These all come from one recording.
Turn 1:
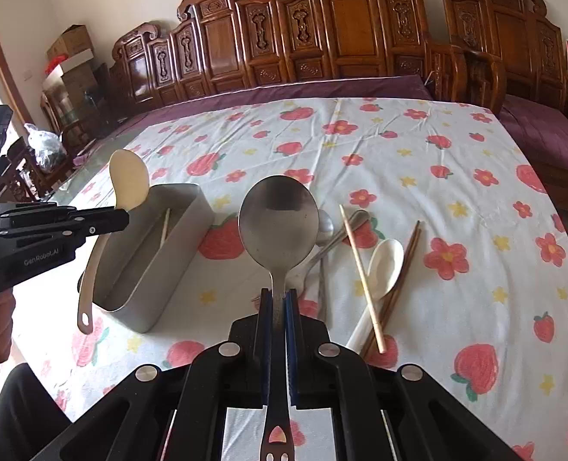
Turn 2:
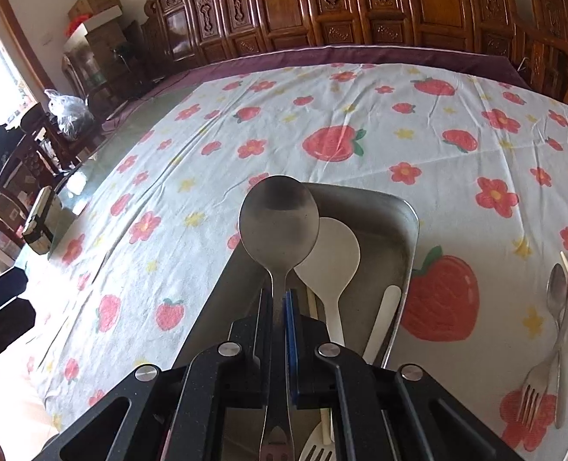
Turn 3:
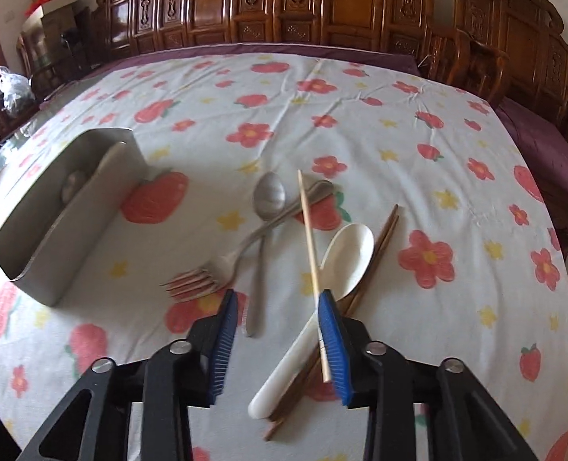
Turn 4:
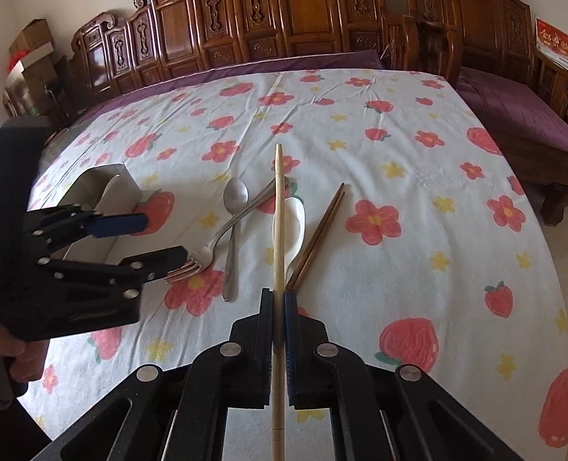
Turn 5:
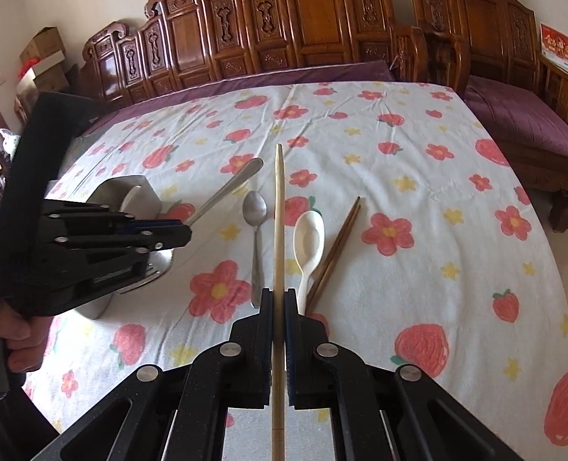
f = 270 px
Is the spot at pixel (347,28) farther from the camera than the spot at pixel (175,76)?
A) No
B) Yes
A
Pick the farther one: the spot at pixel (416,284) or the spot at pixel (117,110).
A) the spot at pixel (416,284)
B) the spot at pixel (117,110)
B
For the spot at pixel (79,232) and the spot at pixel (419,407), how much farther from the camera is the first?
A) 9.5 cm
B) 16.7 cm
A
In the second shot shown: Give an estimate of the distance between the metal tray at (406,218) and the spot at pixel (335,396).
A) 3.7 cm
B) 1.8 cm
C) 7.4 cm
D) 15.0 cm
D
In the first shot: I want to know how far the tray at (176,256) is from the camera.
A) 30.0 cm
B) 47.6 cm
A
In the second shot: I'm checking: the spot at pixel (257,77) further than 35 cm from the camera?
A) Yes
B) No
A
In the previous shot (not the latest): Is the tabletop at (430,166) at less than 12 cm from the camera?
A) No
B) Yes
A
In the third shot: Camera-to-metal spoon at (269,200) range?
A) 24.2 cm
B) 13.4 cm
A
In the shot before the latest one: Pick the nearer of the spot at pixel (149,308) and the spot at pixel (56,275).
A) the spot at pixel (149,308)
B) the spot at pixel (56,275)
B
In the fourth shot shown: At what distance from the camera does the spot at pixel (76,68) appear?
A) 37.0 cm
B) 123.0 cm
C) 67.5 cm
B
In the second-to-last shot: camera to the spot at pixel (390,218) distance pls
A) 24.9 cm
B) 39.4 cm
A
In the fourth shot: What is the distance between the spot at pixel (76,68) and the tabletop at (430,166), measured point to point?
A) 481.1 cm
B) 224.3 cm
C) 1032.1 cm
B
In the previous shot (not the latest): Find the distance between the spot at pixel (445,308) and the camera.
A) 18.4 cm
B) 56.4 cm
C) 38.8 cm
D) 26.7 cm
A
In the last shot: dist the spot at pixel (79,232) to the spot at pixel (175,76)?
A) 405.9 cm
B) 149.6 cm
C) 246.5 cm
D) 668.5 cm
B
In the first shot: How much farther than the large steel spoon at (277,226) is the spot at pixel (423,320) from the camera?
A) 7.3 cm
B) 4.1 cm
A
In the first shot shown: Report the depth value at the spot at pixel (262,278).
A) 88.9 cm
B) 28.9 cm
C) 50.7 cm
B
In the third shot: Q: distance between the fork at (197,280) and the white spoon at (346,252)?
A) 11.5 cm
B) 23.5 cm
A
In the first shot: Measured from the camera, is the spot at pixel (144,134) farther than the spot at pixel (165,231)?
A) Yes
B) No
A
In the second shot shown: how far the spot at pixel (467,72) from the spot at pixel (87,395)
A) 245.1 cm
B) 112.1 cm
B
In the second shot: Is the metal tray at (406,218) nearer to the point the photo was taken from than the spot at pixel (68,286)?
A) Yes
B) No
A
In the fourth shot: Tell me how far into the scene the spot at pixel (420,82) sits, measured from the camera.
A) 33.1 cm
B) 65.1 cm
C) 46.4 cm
C
